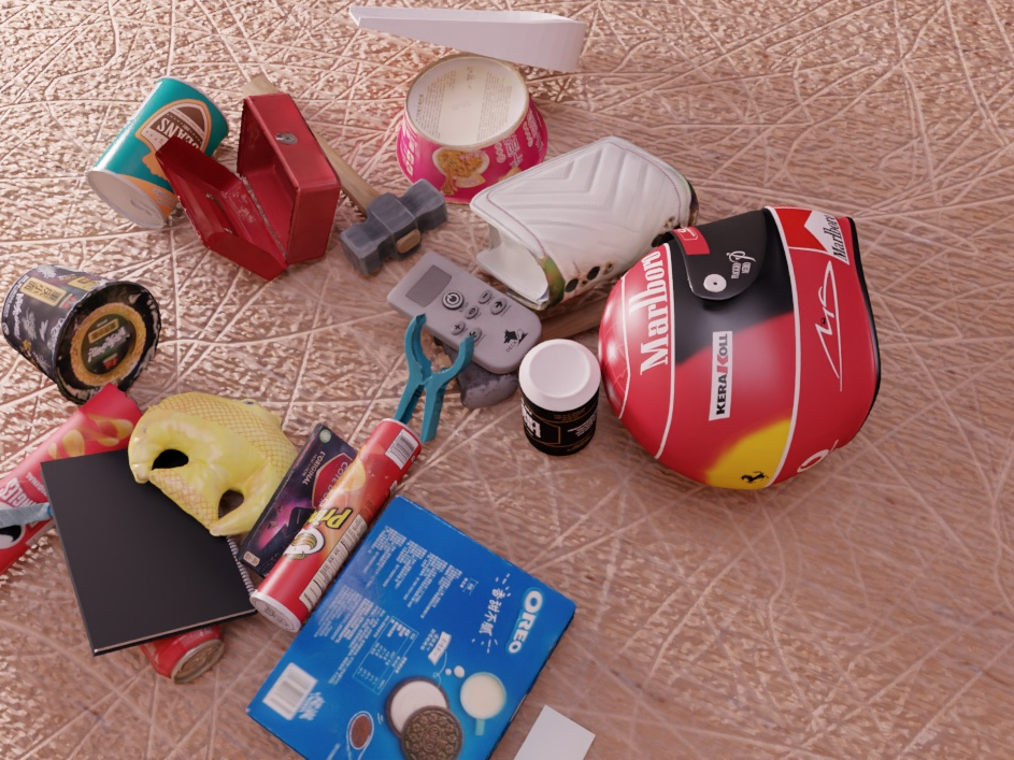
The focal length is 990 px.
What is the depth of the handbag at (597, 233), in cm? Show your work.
Edges: (480, 265), (682, 175)
Real span parallel to the image plane ≈ 22.5 cm
Apparent span = √((682 - 480)² + (265 - 175)²) = 221 px
Depth = focal length · real span / apparent span = 990 · 22.5 / 221 = 100.8 cm
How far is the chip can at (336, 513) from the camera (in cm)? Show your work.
Edges: (410, 428), (269, 621)
Real span parallel to the image plane ≈ 22.2 cm
Apparent span = √((410 - 269)² + (621 - 428)²) = 239 px
Depth = focal length · real span / apparent span = 990 · 22.2 / 239 = 92.0 cm
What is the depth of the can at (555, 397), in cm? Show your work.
Edges: (560, 339), (560, 456)
Real span parallel to the image plane ≈ 11.0 cm
Apparent span = 456 - 339 = 117 px
Depth = focal length · real span / apparent span = 990 · 11.0 / 117 = 93.1 cm
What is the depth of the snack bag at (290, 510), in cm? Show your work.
Edges: (339, 437), (245, 566)
Real span parallel to the image plane ≈ 15.3 cm
Apparent span = √((339 - 245)² + (566 - 437)²) = 160 px
Depth = focal length · real span / apparent span = 990 · 15.3 / 160 = 94.7 cm
